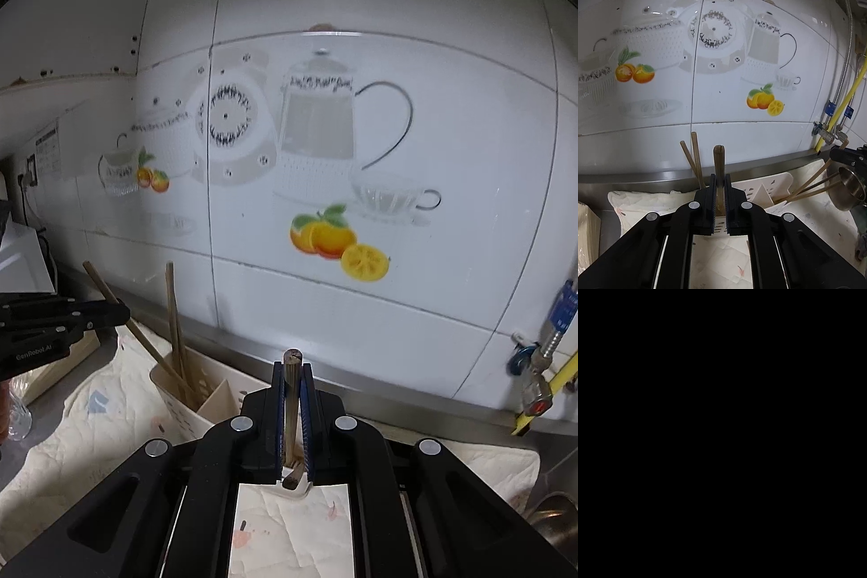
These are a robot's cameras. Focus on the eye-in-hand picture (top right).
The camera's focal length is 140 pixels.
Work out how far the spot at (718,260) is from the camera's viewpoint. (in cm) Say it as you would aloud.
Twenty-two centimetres

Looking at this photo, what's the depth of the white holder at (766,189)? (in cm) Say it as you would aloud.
Twenty-eight centimetres

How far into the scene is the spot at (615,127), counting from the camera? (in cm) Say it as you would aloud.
Eighteen centimetres

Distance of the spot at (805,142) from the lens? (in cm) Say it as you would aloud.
Thirty-nine centimetres

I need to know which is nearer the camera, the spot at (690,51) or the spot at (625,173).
The spot at (690,51)

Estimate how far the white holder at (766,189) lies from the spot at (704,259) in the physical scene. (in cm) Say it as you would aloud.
Twenty-one centimetres

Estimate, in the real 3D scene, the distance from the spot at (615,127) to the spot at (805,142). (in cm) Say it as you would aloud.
Fifty centimetres

